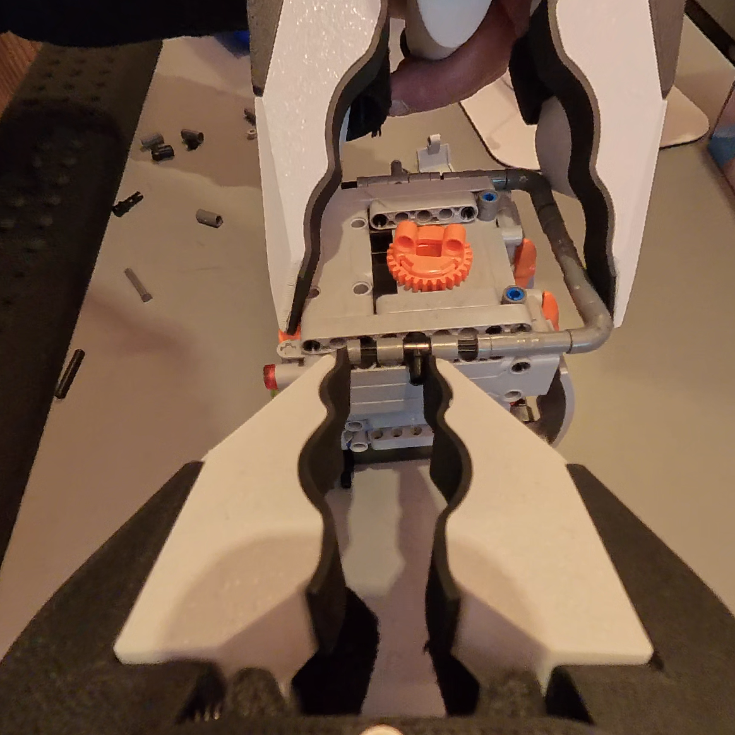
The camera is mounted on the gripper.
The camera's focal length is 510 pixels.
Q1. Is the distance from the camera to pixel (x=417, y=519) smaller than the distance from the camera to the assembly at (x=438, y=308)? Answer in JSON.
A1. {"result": false}

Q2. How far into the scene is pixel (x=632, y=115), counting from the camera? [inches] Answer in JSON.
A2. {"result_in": 5.7}

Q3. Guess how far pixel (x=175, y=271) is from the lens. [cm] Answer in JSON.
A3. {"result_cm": 33.5}

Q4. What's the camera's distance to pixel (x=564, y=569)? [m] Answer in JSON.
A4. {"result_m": 0.070}

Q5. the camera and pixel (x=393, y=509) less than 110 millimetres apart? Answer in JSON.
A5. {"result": false}

